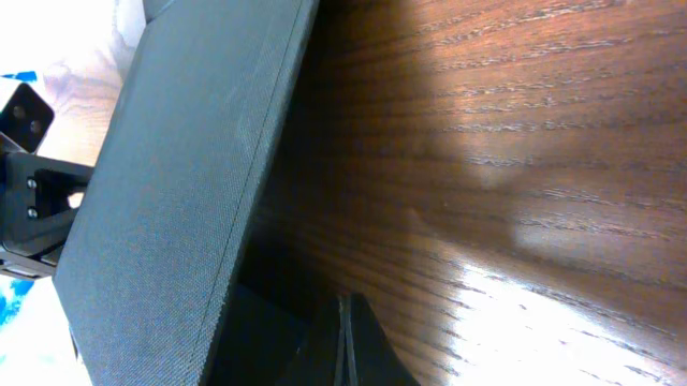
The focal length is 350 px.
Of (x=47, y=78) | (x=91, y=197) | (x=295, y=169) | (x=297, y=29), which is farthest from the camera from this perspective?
(x=47, y=78)

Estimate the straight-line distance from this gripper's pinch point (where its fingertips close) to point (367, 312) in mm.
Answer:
19

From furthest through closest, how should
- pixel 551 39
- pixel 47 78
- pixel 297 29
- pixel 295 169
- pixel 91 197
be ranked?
1. pixel 47 78
2. pixel 91 197
3. pixel 295 169
4. pixel 297 29
5. pixel 551 39

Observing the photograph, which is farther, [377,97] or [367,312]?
[377,97]

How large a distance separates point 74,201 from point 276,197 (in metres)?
0.19

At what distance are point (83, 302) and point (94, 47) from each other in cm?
31.4

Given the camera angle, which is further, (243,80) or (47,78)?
(47,78)

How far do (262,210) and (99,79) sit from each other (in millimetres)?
325

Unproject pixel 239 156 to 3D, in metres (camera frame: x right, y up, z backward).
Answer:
(-0.029, 0.010, -0.099)

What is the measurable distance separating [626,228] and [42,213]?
0.976ft

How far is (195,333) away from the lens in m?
0.09

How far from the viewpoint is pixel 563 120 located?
0.08 metres

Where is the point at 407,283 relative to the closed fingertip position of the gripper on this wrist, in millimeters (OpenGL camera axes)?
(23, 3, -24)

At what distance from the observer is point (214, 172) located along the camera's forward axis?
0.11 meters

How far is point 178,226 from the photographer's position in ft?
0.37

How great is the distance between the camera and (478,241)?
0.319 ft

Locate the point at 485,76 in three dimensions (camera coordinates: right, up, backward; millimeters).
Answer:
(37, 29, -87)

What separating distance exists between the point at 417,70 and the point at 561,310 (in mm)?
74

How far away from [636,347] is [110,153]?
25.5 cm

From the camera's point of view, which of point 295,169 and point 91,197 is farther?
point 91,197

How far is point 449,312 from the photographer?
0.356 ft

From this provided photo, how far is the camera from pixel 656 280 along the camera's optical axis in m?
0.07

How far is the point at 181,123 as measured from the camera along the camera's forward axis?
140 millimetres

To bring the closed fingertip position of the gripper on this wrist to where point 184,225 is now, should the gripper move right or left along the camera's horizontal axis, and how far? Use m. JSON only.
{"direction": "left", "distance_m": 0.050}

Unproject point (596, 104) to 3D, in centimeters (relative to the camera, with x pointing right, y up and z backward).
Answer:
(5.4, 1.8, -7.2)

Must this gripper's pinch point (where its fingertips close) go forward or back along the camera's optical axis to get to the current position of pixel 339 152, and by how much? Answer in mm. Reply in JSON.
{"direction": "forward", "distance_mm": 35}

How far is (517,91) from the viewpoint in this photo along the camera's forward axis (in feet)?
0.27
